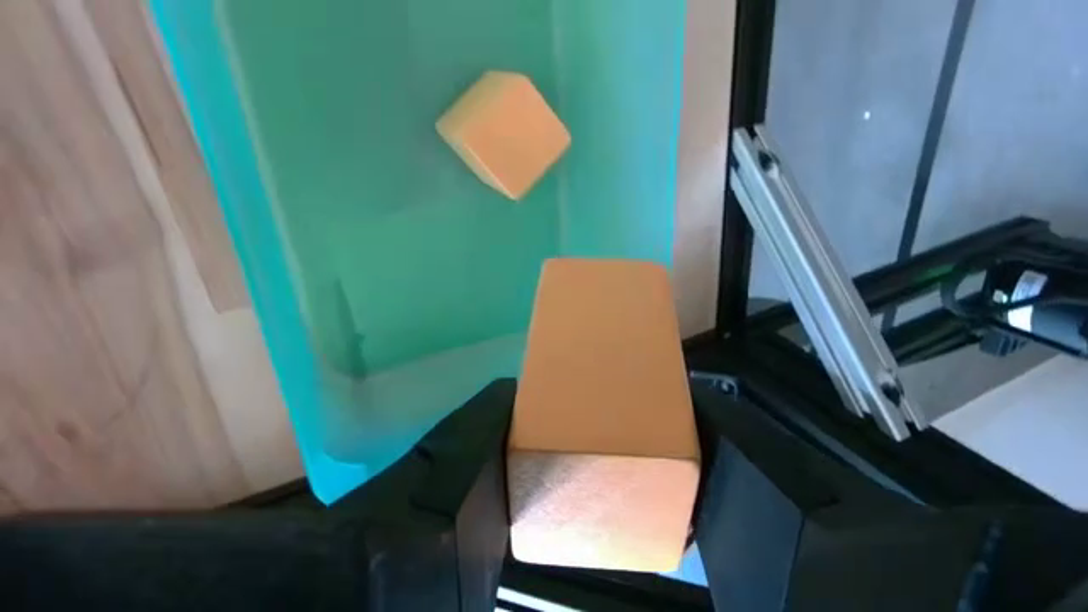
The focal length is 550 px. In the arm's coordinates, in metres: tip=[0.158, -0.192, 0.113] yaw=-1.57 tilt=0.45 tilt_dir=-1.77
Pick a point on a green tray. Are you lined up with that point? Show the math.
Green tray: pixel (391, 203)
Where the gripper would land: (432, 233)
Error right in the image ≈ -0.014 m
Error up in the image ≈ 0.014 m
Image right, in the arm's axes = (cos(yaw), sin(yaw)) = (cos(-1.57), sin(-1.57)) = (0.001, -1.000)
Image up, in the arm's axes = (-sin(yaw), cos(yaw)) = (1.000, 0.001)
Move = error right × image right + error up × image up = -0.014 × (0.001, -1.000) + 0.014 × (1.000, 0.001) = (0.014, 0.014) m
Goal = tip + move = (0.158, -0.192) + (0.014, 0.014) = (0.172, -0.178) m
Length of the move = √(0.014² + 0.014²) = 0.01980 m
Lined up (within 0.02 m)? 0.01980 < 0.02, so yes
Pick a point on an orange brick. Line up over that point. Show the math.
Orange brick: pixel (599, 368)
Where the gripper would land: (432, 233)
Error right in the image ≈ -0.005 m, after correcting for the viewing angle (in raw pixels, the point is right of the landing spot)
Error up in the image ≈ 0.014 m, after correcting for the viewing angle (in raw pixels, the point is below the landing spot)
Image right, in the arm's axes = (cos(yaw), sin(yaw)) = (cos(-1.57), sin(-1.57)) = (0.001, -1.000)
Image up, in the arm's axes = (-sin(yaw), cos(yaw)) = (1.000, 0.001)
Move = error right × image right + error up × image up = -0.005 × (0.001, -1.000) + 0.014 × (1.000, 0.001) = (0.014, 0.005) m
Goal = tip + move = (0.158, -0.192) + (0.014, 0.005) = (0.172, -0.187) m
Length of the move = √(0.014² + 0.005²) = 0.015 m
Lined up before moving (within 0.02 m)? 0.015 < 0.02, so yes
